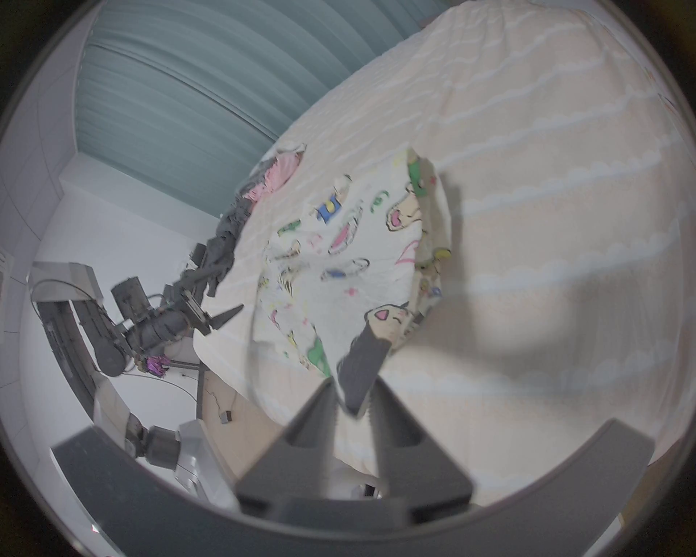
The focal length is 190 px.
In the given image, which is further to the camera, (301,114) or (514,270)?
(301,114)

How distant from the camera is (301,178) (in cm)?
46.2

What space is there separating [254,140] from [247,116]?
228 millimetres

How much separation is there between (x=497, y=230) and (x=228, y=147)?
81.83 inches

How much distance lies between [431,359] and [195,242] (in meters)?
2.879

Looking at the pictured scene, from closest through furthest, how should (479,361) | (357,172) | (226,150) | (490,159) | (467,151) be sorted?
1. (479,361)
2. (490,159)
3. (467,151)
4. (357,172)
5. (226,150)

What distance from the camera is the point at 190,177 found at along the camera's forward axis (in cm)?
156.1

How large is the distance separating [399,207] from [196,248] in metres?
2.783

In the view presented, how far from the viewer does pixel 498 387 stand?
96mm

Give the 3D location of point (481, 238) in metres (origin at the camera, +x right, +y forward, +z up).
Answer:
(0.115, 0.137, 0.034)

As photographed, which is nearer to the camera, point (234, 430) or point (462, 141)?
point (462, 141)

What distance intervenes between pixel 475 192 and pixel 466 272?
84mm

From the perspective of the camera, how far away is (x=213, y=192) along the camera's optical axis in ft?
5.995

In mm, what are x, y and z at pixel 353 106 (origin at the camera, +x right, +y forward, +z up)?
(18, 436, 511)

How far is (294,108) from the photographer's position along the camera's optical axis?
108.4cm

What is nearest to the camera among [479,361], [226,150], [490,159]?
[479,361]

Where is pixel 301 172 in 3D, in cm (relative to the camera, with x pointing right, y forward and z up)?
(-12.9, 48.2, 30.3)

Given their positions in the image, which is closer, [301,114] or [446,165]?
[446,165]

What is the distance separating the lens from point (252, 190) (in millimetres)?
687

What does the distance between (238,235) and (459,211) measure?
2.718 feet

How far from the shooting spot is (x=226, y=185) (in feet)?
5.802

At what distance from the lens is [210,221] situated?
2.174 meters

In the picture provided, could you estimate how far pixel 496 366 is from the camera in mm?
102
